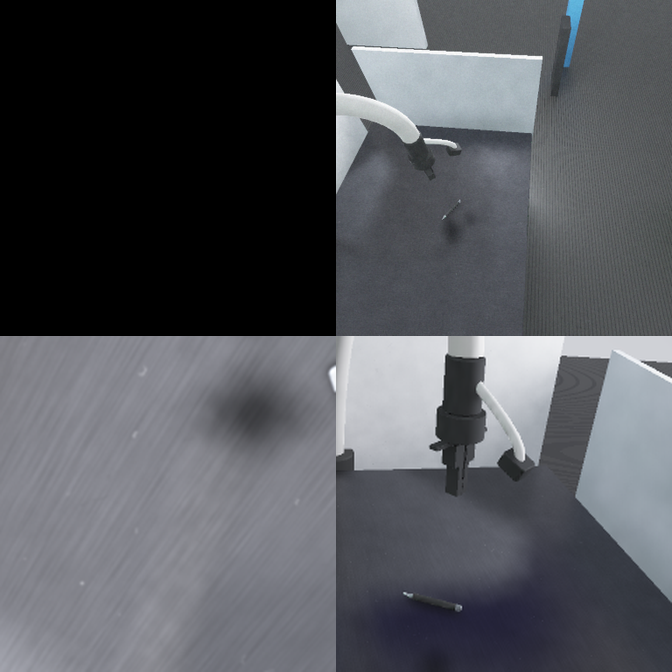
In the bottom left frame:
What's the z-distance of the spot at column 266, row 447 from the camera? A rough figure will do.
9 in
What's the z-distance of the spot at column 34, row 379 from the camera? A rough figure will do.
10 in
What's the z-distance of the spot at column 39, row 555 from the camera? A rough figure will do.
11 in
